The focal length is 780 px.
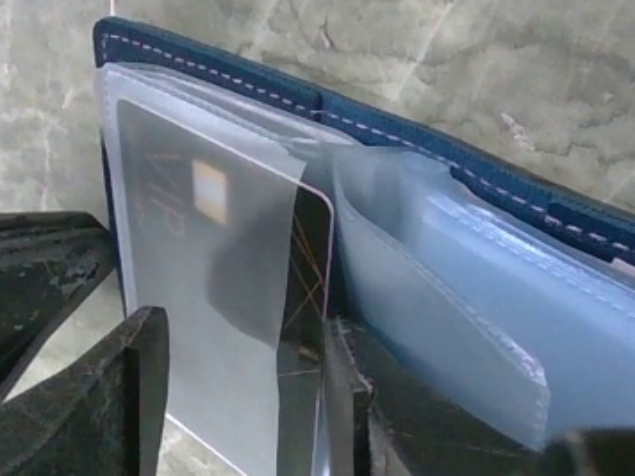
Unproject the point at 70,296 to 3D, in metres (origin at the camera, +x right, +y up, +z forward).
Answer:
(-0.062, -0.015, 0.191)

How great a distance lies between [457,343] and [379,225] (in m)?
0.022

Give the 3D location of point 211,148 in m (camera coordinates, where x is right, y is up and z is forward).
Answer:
(-0.019, 0.016, 0.139)

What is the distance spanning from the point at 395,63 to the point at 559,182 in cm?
3.1

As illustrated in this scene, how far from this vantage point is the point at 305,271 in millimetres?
136

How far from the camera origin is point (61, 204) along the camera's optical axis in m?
0.214

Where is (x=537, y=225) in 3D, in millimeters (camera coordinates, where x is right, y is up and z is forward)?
(32, 2, 115)

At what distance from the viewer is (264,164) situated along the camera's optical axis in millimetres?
131

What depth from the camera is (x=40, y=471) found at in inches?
2.89

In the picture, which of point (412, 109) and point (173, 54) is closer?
point (412, 109)

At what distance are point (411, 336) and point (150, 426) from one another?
0.048 m

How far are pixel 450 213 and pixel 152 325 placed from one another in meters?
0.058

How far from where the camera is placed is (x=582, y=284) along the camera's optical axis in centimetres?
10.8

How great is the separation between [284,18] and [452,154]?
0.127 ft

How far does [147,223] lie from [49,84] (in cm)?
5.6

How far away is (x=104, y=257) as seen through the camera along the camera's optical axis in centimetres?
19.3

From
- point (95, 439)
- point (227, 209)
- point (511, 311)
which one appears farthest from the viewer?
point (227, 209)

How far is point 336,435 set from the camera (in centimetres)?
13.5

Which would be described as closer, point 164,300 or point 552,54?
point 552,54

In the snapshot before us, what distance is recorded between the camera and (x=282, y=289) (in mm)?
142

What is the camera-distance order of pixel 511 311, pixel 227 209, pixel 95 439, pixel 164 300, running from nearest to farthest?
1. pixel 95 439
2. pixel 511 311
3. pixel 227 209
4. pixel 164 300

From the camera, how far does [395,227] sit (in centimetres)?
12.4

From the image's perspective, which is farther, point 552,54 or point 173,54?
point 173,54
